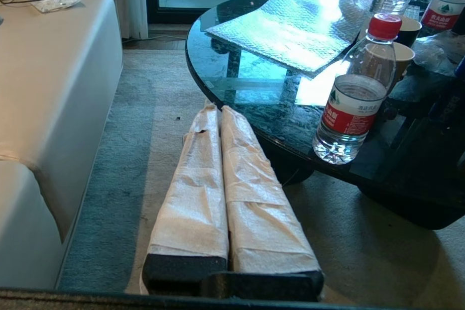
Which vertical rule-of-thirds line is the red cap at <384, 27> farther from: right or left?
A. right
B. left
B. left
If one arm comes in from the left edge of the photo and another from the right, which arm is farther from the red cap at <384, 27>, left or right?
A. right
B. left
B. left
